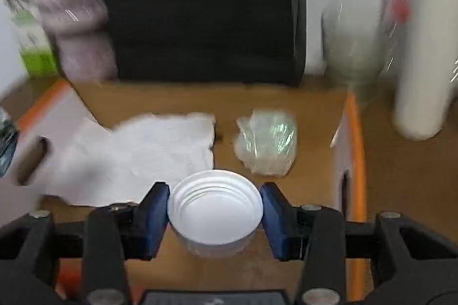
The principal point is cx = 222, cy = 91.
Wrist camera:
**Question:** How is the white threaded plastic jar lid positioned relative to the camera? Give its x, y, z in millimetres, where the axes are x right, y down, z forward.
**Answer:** (-1, 36, 115)

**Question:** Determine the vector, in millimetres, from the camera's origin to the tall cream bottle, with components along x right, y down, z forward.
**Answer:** (214, -47, 317)

